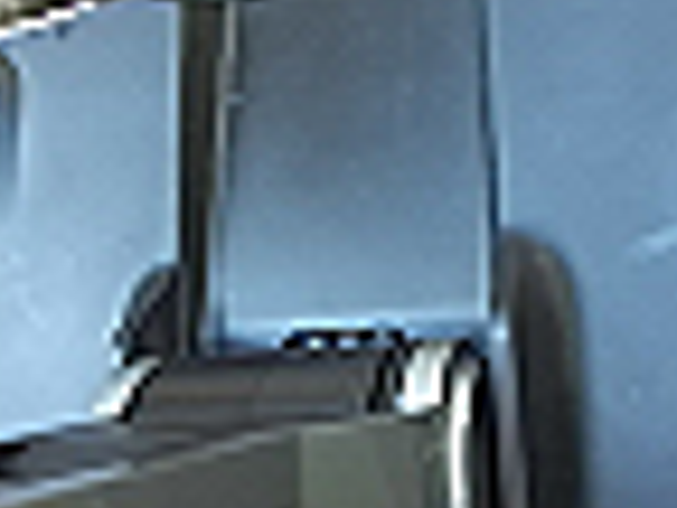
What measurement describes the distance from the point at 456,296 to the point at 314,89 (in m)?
0.17

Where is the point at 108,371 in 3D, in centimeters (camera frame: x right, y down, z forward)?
(-13.9, 7.2, 52.3)

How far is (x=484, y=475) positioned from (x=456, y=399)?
0.121 feet

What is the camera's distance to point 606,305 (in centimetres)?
40.2

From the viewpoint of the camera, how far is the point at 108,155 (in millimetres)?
553

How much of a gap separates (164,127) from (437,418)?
0.29 metres

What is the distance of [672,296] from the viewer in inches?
15.56

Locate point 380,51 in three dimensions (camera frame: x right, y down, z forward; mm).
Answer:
(27, -127, 535)

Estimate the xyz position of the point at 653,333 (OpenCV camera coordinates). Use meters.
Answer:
(0.149, 0.038, 0.393)

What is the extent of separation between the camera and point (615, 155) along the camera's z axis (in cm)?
41.9

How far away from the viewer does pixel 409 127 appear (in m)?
0.51

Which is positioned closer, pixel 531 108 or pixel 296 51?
pixel 531 108

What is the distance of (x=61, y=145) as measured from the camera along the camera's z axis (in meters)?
0.57

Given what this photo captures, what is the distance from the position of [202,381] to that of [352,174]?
17.7 centimetres

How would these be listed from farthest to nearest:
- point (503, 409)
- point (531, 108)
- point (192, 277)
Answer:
point (192, 277) → point (531, 108) → point (503, 409)

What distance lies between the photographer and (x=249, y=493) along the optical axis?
0.808ft

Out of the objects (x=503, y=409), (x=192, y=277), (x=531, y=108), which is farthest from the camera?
(x=192, y=277)

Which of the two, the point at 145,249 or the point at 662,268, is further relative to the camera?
the point at 145,249

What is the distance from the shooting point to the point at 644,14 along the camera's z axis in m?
0.43

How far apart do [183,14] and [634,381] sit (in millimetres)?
364

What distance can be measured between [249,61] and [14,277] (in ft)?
0.69

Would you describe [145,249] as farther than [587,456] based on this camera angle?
Yes

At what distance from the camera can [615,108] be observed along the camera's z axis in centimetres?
42.4
